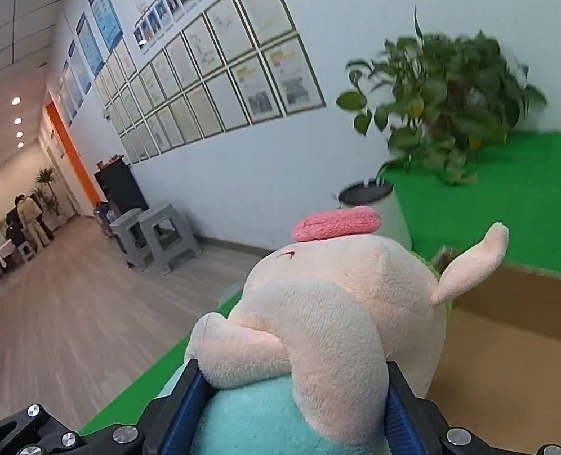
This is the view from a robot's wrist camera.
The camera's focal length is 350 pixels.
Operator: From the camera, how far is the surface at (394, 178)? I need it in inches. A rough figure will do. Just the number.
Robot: 30
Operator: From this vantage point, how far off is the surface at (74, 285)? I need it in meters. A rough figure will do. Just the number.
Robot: 3.35
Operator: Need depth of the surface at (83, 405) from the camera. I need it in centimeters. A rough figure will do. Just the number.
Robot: 155
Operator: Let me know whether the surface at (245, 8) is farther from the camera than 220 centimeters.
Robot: no
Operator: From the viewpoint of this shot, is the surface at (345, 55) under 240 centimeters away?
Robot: yes
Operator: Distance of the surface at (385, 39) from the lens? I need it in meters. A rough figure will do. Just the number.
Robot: 0.98
